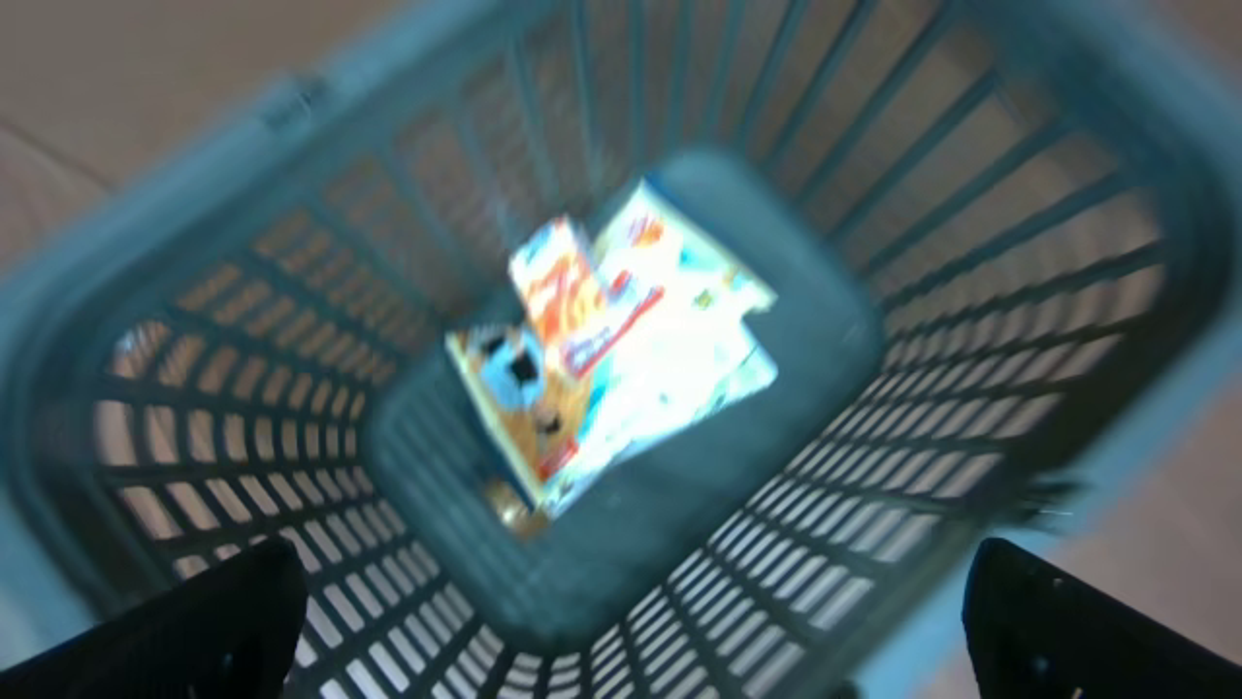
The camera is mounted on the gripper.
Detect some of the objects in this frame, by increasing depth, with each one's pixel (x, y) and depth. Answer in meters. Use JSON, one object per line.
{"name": "gray plastic basket", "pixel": [996, 239], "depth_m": 0.345}
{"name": "colorful plastic wrapper", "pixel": [639, 336], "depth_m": 0.443}

